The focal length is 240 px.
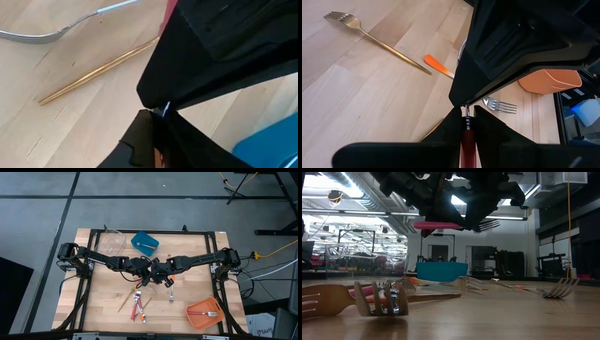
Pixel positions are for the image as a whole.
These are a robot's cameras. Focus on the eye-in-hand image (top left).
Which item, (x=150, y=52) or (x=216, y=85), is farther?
(x=150, y=52)

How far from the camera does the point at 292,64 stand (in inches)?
3.53

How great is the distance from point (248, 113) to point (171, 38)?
25.0cm

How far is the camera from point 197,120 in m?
0.28

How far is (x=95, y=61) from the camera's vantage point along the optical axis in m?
0.23

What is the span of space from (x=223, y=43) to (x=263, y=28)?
1.3 cm

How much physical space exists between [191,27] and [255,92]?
256 mm

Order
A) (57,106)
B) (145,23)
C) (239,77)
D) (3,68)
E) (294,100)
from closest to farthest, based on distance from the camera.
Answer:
(239,77) < (3,68) < (57,106) < (145,23) < (294,100)

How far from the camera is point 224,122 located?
0.962ft

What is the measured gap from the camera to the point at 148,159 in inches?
2.52

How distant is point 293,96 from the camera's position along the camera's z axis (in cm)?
33.6

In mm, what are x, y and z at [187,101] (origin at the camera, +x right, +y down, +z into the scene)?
(15, 7, 99)

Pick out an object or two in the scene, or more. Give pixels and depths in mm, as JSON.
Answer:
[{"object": "silver-headed fork", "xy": [52, 37], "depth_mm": 208}, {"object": "gold handle", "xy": [96, 71], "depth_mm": 226}]

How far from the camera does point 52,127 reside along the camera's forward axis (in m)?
0.21

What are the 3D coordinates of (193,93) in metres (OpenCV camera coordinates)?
(0.017, 0.004, 0.098)

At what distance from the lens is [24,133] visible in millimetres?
205

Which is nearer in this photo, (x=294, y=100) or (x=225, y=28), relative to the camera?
(x=225, y=28)

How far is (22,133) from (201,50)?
0.19 m
